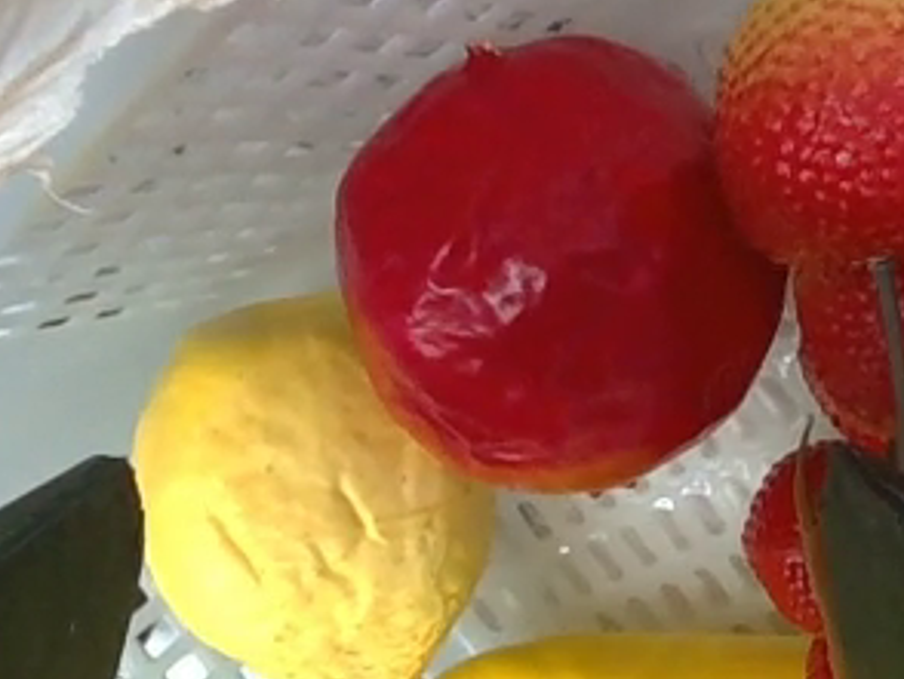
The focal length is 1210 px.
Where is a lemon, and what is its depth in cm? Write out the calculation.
Location: (318, 545)
Opposite edges: (176, 354), (424, 672)
Span in pixels = sqrt((424 - 176)**2 + (672 - 354)**2) = 403 px
Physical span ~ 7.8 cm
Depth = focal length * physical span / span in pixels = 1210 * 7.8 / 403 = 23.4 cm
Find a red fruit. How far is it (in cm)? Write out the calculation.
Location: (564, 308)
Opposite edges: (460, 67), (644, 473)
Span in pixels = sqrt((644 - 460)**2 + (473 - 67)**2) = 446 px
Physical span ~ 7.0 cm
Depth = focal length * physical span / span in pixels = 1210 * 7.0 / 446 = 19.0 cm
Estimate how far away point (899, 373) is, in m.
0.15
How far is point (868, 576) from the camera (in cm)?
12.7
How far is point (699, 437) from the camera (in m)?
0.19
